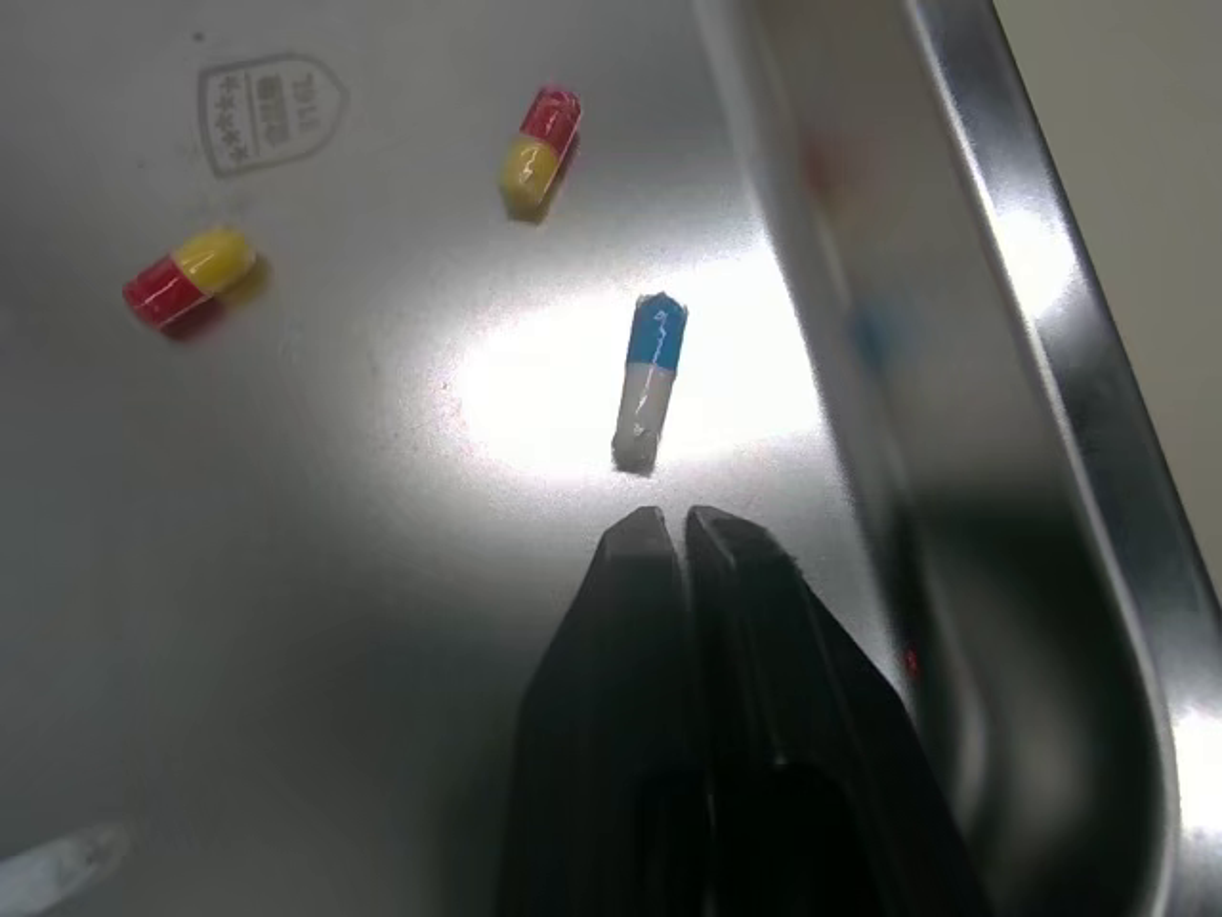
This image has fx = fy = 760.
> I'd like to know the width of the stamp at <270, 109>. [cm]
2.5
